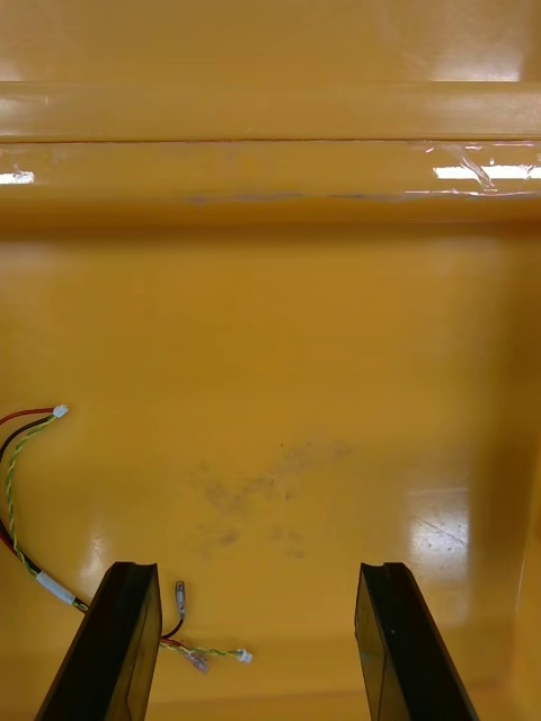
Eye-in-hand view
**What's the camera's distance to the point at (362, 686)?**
I'd estimate 260 mm.

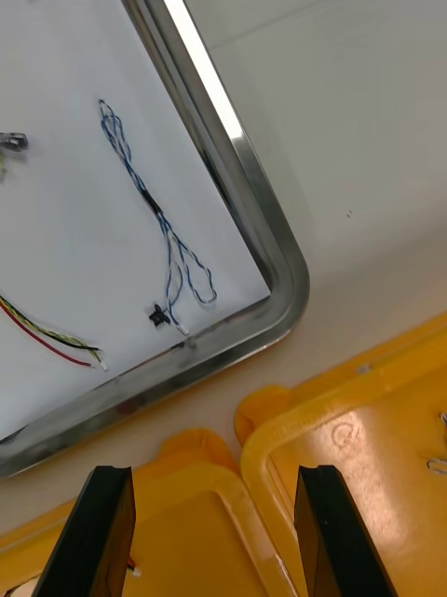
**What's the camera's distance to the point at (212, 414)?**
I'd estimate 262 mm.

